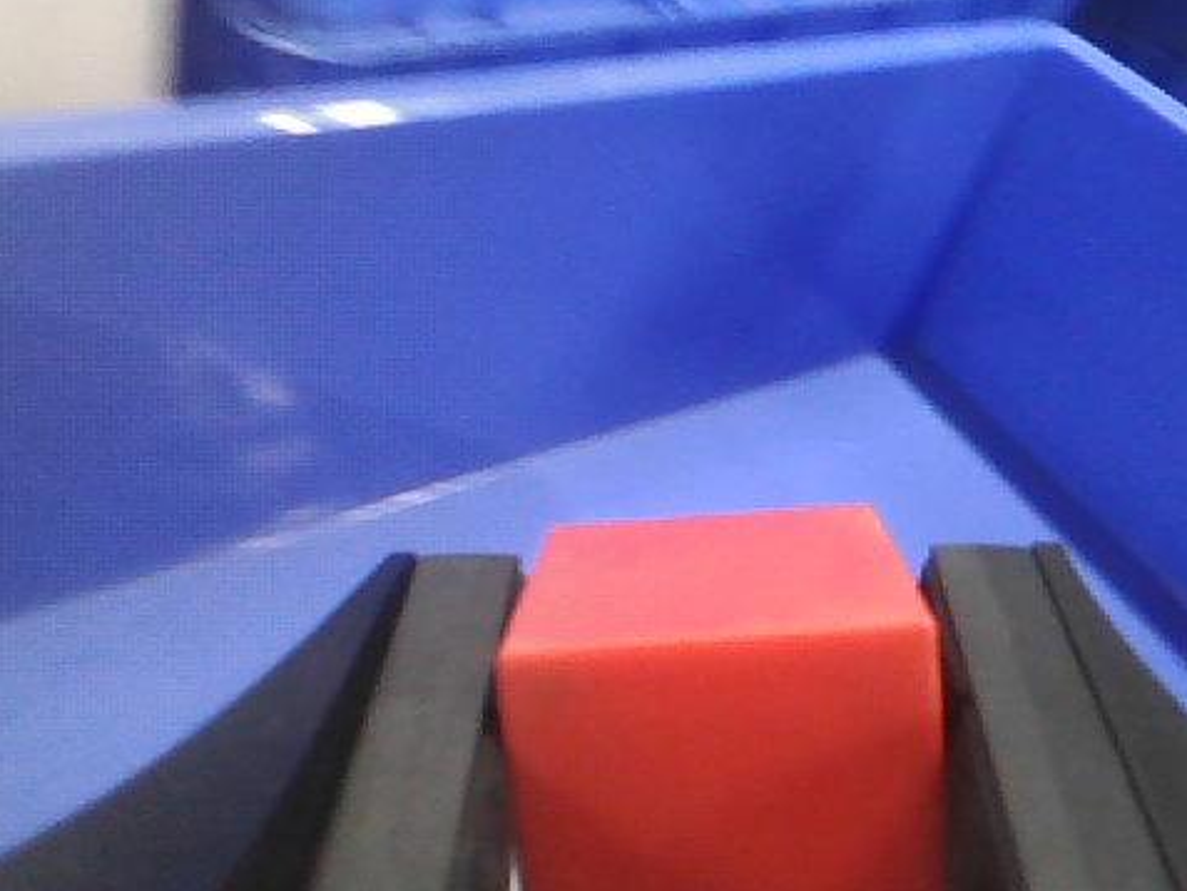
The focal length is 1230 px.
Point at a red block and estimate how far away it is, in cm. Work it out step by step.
Pixel: (722, 685)
Edge pixels: (508, 756), (938, 737)
Span in pixels = sqrt((938 - 508)^2 + (756 - 737)^2) = 430 px
Real span: about 3.2 cm
Distance from the camera = focal length * real span / span in pixels = 1230 * 3.2 / 430 = 9.2 cm
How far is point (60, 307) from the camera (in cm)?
32.9
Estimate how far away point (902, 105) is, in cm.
49.0
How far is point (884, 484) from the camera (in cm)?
52.6
